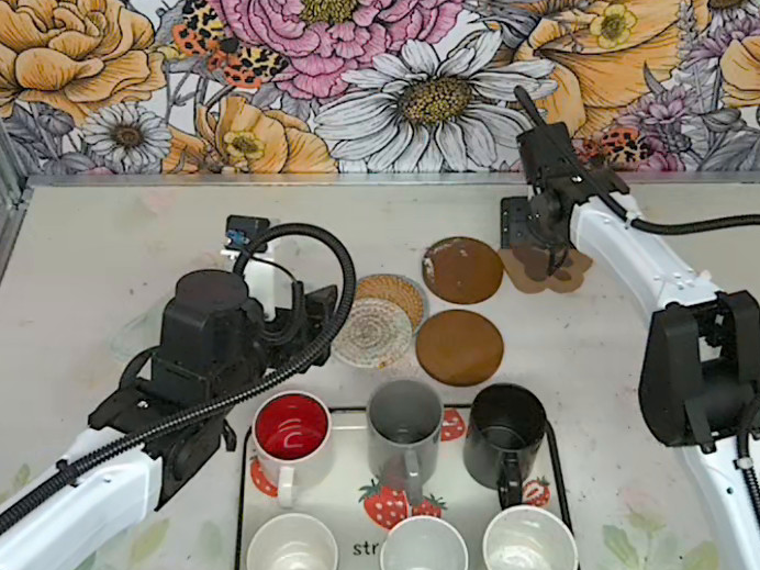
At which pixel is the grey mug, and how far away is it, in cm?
(403, 429), 93.6 cm
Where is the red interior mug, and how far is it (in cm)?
(290, 427), 94.9 cm
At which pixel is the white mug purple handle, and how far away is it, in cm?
(292, 559), 86.6 cm
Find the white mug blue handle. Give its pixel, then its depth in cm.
(422, 563), 86.2 cm
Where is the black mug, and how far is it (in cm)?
(505, 431), 94.8 cm
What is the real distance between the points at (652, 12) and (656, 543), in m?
0.653
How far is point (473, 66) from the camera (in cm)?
113.9
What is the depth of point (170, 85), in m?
1.167
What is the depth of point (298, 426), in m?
0.937
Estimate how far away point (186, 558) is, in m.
0.878
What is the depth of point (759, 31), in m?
1.104
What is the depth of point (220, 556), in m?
0.884
